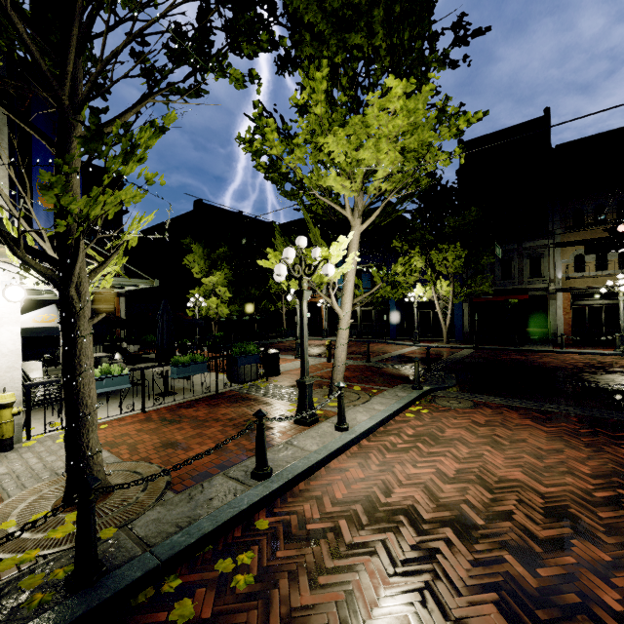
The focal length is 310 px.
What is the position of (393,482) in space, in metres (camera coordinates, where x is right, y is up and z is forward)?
(1.10, -2.29, 4.20)

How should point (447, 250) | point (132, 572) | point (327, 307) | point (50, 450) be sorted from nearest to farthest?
1. point (132, 572)
2. point (50, 450)
3. point (447, 250)
4. point (327, 307)

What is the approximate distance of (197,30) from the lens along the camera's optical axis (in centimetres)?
425

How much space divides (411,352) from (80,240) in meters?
16.7

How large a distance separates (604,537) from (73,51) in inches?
290

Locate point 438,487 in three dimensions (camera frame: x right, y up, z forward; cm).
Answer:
(163, -228, 404)

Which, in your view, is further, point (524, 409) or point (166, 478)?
point (524, 409)

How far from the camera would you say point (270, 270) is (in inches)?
1069

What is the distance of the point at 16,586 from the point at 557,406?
939 cm

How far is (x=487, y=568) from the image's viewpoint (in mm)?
2758

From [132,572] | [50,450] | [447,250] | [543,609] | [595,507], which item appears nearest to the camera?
[543,609]

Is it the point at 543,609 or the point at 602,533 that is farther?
the point at 602,533

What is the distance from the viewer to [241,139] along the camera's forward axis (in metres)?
5.90

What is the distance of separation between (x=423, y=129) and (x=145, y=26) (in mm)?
4748

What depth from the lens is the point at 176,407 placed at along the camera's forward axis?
24.9ft

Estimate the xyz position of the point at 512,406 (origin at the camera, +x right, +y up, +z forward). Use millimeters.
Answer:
(4741, -2226, 7383)

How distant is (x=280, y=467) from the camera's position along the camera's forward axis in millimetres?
4391

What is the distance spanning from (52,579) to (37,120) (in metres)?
7.40

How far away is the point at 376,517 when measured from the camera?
3494mm

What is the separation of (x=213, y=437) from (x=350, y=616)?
12.7ft

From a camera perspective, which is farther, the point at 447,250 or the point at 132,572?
the point at 447,250

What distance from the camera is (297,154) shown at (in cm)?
592

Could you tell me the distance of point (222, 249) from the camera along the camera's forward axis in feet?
72.0
